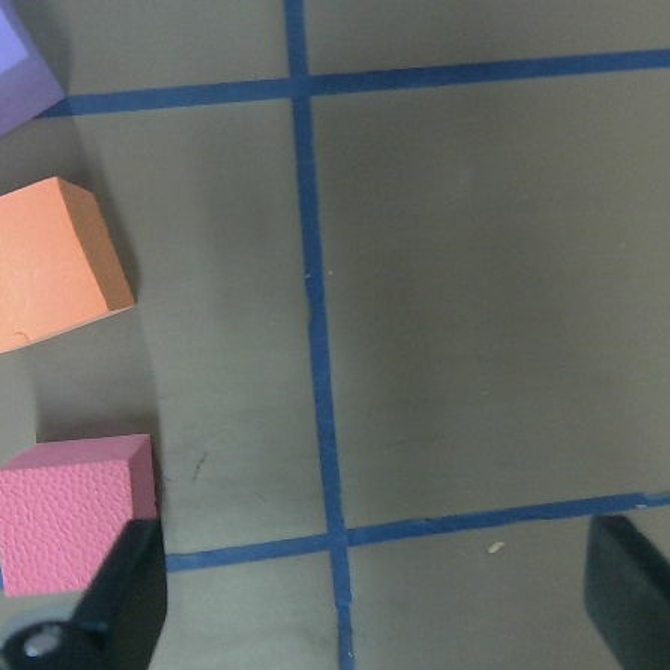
<question>If I wanted my jaws lined up with the pinkish-red block at pixel <66, 494>, how far would I slide sideways? I need it in mm. Positive means left.</question>
<answer>128</answer>
<question>lateral delta fingertips to the orange block at pixel <27, 259>
I need it in mm. Positive means left.</question>
<answer>139</answer>
<question>gripper pushed 190 mm where it points... still short of the pinkish-red block at pixel <66, 494>? (yes/no)</question>
<answer>No</answer>
<question>In the picture from the camera on the wrist, what's the up/down difference between the orange block at pixel <27, 259> and the gripper's direction line? I need it in mm. Use signs: + is up.</question>
<answer>51</answer>
